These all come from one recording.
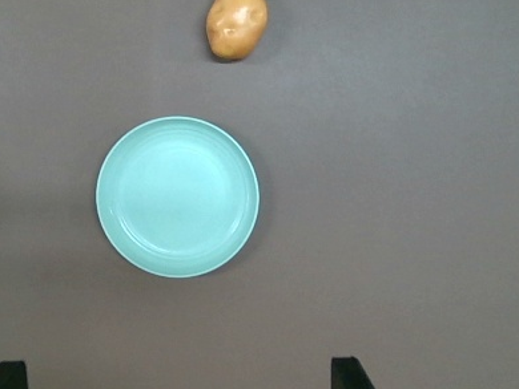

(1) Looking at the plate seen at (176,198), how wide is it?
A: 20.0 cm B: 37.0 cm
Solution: A: 20.0 cm
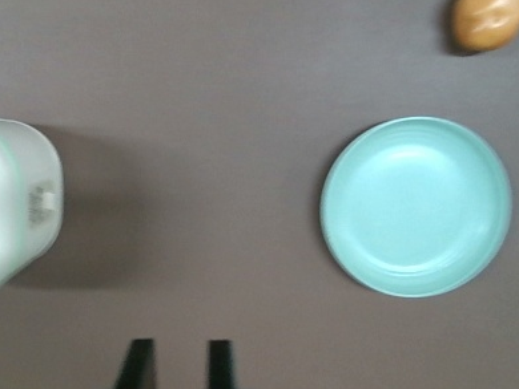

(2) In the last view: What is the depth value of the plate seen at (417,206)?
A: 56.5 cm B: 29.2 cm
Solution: A: 56.5 cm
